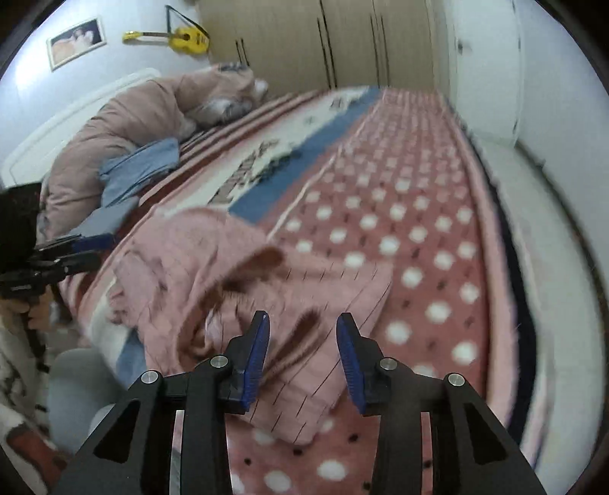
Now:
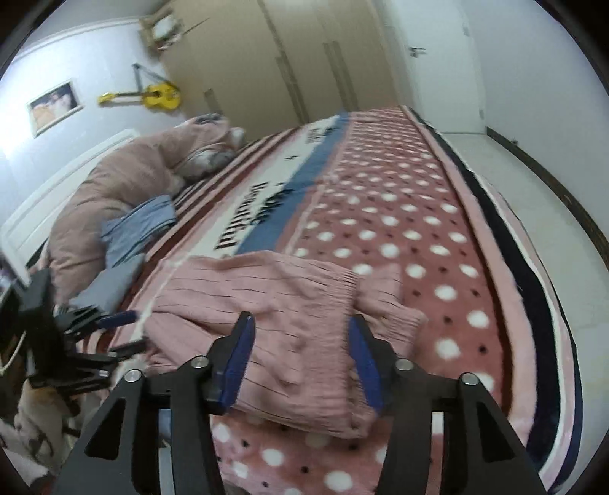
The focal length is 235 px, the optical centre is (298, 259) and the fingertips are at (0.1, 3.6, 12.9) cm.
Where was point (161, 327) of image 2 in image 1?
[131, 275]
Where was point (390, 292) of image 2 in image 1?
[377, 295]
